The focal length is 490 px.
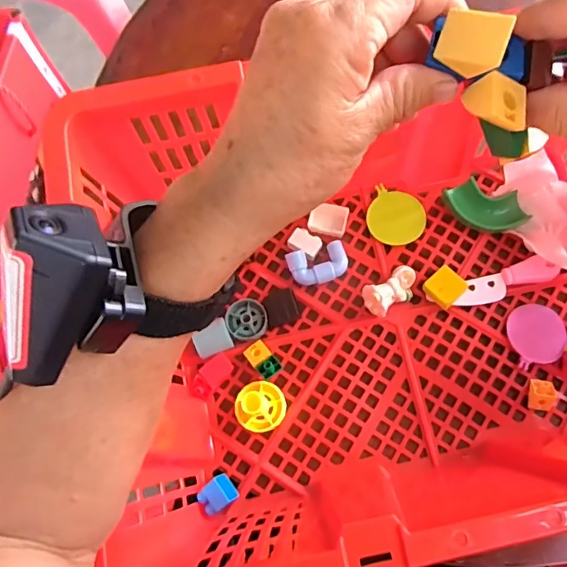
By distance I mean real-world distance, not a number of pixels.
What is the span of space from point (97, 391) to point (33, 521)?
6.7cm

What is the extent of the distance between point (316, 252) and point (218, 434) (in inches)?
7.63

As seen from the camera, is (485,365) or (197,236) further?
(485,365)

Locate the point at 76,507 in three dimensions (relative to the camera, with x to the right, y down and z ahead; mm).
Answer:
(-95, 105, 233)

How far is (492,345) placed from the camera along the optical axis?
0.44 m

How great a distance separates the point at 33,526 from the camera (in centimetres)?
22.8

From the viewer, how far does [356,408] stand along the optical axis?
433 mm

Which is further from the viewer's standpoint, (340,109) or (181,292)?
(181,292)

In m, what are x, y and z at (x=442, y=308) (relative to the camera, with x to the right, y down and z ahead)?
(0.152, 0.024, 0.453)

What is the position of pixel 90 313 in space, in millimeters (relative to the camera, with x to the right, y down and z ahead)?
(-71, 12, 191)

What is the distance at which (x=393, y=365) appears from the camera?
444 mm

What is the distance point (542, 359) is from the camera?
16.87 inches

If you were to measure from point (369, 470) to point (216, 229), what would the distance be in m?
0.30

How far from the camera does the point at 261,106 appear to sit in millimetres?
193

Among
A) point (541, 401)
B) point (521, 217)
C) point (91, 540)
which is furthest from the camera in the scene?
point (521, 217)

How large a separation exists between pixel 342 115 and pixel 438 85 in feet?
0.17

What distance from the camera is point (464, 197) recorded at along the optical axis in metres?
0.48

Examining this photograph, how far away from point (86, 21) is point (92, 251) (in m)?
0.57

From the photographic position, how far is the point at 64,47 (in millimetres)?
1245

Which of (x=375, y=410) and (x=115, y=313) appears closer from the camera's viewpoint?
(x=115, y=313)

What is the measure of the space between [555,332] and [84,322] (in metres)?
0.41

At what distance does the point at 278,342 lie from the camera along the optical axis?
0.46 meters

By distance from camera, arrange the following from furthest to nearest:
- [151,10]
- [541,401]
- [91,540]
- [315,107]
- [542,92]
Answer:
[151,10]
[541,401]
[91,540]
[542,92]
[315,107]
